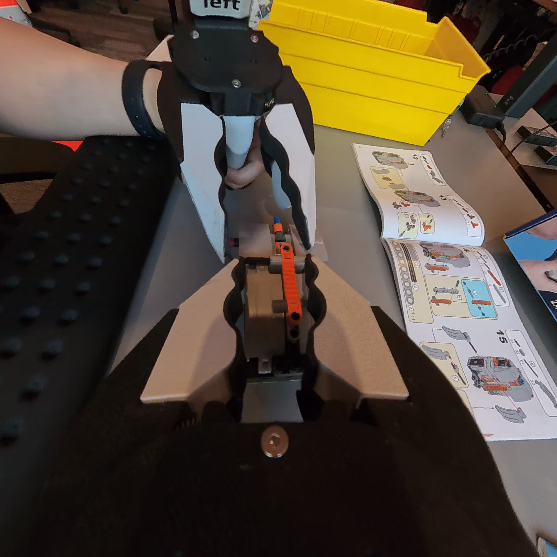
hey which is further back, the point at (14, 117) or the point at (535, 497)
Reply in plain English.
The point at (14, 117) sits farther back.
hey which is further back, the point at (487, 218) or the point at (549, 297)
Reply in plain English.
The point at (487, 218) sits farther back.
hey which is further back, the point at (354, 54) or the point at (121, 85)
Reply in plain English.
The point at (354, 54) sits farther back.
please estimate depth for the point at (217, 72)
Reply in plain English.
The camera is 0.152 meters from the point at (217, 72).
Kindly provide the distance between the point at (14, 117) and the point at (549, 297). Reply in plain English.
approx 0.539 meters
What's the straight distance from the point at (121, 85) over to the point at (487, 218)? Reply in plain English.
Roughly 0.438 meters.
